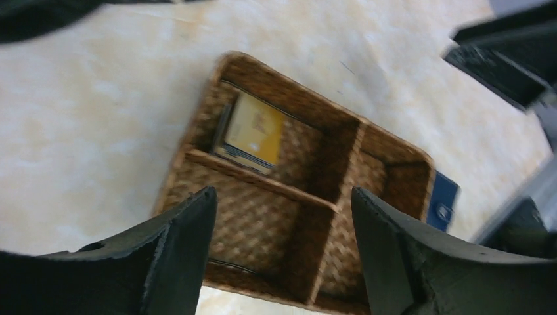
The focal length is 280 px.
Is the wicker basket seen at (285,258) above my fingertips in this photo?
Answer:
no
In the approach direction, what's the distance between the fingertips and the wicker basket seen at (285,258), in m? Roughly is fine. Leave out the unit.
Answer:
0.04
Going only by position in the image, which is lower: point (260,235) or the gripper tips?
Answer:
point (260,235)
